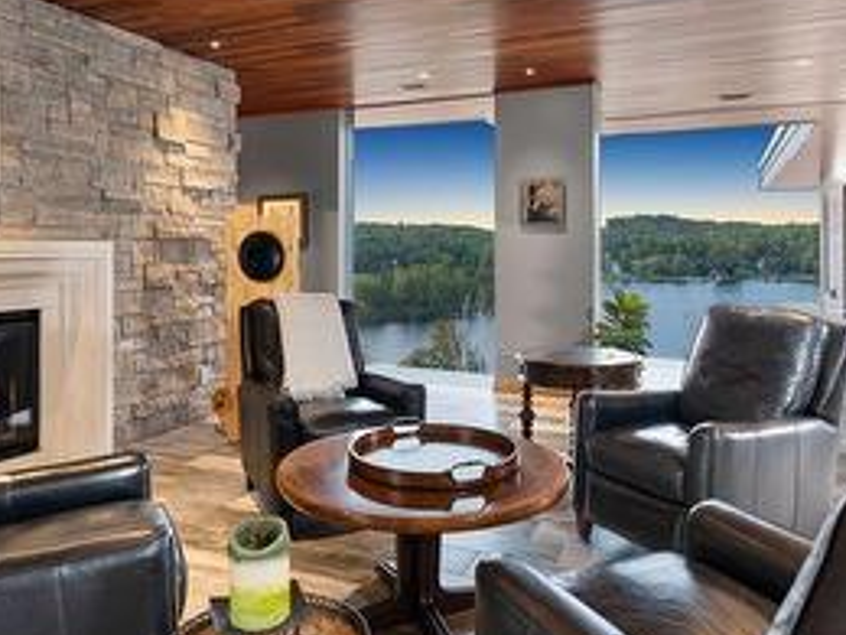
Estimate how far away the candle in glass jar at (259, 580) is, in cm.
127.9
